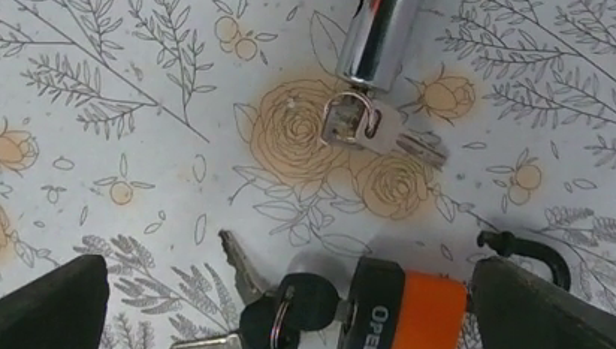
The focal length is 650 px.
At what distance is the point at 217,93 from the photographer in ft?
0.82

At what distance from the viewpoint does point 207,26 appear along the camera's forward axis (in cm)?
24.7

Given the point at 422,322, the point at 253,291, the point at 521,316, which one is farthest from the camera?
the point at 253,291

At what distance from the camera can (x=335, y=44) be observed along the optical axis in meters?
0.25

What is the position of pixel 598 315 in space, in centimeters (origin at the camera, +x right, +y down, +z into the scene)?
(4.7, 2.3, 10.5)

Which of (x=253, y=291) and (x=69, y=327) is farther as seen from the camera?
(x=253, y=291)

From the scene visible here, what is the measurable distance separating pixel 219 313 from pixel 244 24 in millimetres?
117

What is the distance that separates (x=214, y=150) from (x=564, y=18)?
0.14 m

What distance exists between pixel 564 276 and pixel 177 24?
179mm

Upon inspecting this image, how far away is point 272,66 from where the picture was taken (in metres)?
0.25

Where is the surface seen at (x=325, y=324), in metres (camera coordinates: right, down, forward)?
(0.006, 0.058, 0.248)

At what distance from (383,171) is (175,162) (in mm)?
82

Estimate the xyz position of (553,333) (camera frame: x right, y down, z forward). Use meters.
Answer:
(0.040, 0.026, 0.106)

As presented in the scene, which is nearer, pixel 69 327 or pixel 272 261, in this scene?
pixel 69 327

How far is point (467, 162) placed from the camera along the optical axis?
25.3cm

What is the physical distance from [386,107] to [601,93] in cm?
8.3

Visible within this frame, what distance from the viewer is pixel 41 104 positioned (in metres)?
0.25

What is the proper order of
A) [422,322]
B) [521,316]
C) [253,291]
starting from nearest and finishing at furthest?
[521,316] → [422,322] → [253,291]

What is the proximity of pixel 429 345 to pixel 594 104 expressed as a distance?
11.1cm

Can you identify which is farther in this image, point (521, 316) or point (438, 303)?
point (438, 303)

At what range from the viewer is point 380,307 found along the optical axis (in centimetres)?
23.9

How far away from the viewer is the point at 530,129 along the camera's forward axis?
250mm

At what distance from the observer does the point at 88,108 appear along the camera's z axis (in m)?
0.25
